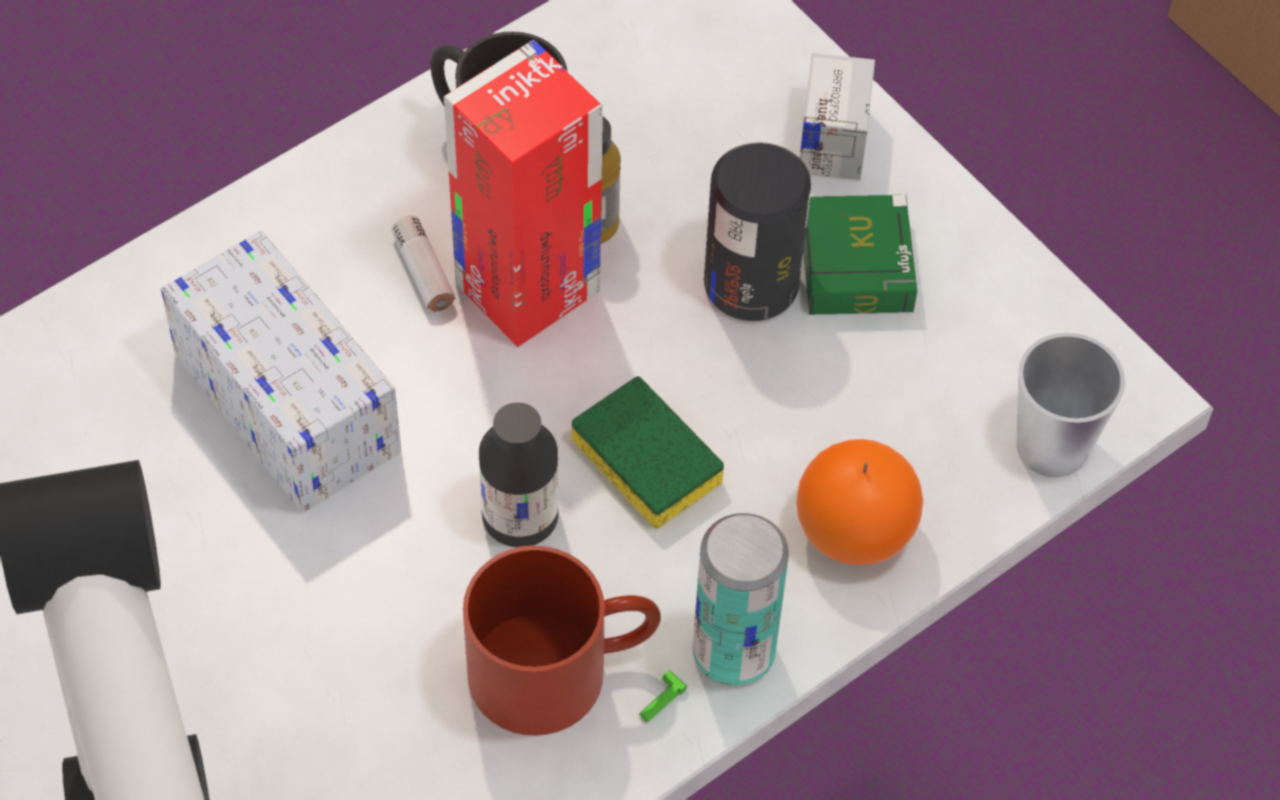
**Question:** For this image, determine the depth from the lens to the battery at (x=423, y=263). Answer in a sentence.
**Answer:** The distance between the lens and the battery at (x=423, y=263) is 1.90 m.

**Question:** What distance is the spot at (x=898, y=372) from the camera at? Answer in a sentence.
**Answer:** From the viewpoint of this photo, the spot at (x=898, y=372) is 1.88 m away.

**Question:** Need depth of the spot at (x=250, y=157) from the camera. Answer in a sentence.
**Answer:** From the lens, the spot at (x=250, y=157) is about 3.12 m away.

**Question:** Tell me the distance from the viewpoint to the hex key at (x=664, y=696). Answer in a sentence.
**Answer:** The camera is separated from the hex key at (x=664, y=696) by 1.74 m.

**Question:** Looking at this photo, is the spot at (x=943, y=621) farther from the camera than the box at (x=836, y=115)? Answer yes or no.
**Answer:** Yes

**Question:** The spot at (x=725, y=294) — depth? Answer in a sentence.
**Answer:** The spot at (x=725, y=294) lies at roughly 1.88 m from the camera.

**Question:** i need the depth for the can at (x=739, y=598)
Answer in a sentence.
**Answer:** The distance between the lens and the can at (x=739, y=598) is 1.65 m.

